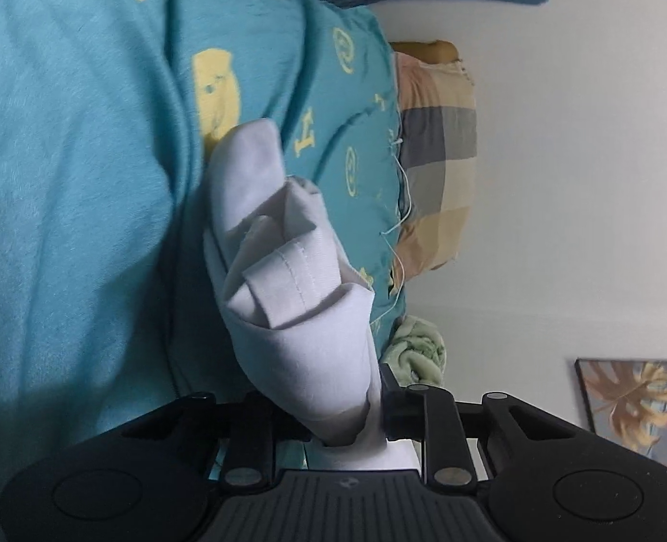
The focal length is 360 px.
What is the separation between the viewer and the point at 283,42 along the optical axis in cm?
27.3

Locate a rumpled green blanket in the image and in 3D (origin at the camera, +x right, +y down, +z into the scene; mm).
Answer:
(416, 349), at (236, 223, 1002)

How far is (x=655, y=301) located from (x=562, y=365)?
70.5cm

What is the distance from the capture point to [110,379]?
122mm

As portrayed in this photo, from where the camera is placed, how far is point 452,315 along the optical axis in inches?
61.37

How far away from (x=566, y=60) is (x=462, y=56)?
1.305 feet

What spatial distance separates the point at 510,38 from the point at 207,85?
1.252 m

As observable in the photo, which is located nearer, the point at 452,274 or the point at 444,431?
the point at 444,431

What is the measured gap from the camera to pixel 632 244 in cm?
116.7

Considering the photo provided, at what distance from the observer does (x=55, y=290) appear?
100 millimetres

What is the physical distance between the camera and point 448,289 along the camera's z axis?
1530 millimetres

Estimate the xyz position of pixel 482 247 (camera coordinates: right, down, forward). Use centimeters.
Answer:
(60.5, -10.1, 138.4)

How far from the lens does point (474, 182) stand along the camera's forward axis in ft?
3.713

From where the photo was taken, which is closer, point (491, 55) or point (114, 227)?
point (114, 227)

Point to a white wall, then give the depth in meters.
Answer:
[586, 168], 1.094 meters

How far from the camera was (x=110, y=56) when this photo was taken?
0.111 m

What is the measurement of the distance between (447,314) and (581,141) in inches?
37.62

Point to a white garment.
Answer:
[293,279]

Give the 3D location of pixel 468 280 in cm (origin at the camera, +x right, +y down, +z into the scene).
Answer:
(58.2, 3.9, 148.1)

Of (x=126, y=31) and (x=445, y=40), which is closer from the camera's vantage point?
(x=126, y=31)
